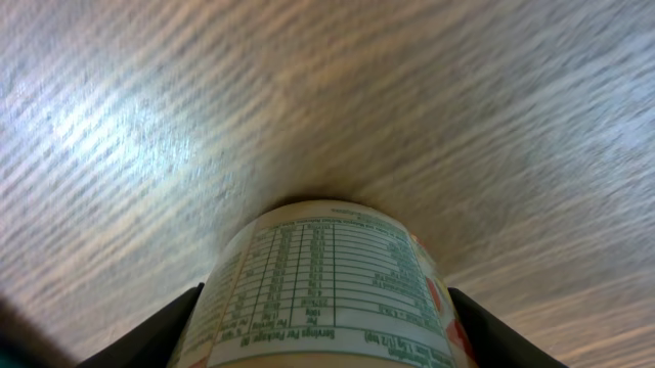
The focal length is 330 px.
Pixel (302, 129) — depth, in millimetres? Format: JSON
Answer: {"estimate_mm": 86}
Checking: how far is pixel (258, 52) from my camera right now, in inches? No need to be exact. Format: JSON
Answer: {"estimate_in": 3}
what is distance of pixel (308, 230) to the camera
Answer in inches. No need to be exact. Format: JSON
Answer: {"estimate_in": 3}
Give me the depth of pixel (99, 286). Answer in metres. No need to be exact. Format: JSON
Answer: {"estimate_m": 0.11}
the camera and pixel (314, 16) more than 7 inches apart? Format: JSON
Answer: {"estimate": false}
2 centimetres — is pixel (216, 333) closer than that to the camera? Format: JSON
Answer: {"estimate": false}
